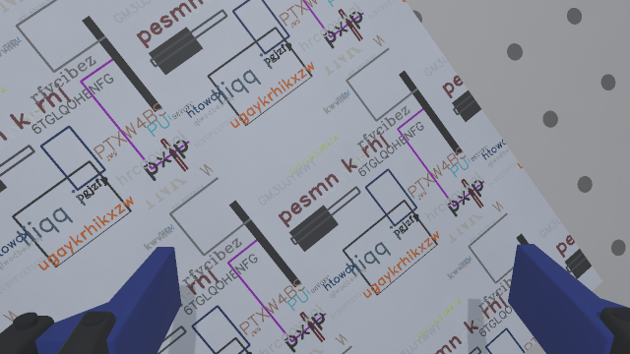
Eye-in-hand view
Estimate how far from the lens the spot at <397, 331> is. Give it in inches.
6.9 inches
What is the distance between the spot at <397, 331> and the spot at <502, 91>, measured point to point? Give it in inches.
4.4 inches
So how far away from us is the spot at <502, 91> in this picture? Give it in inches.
7.2 inches
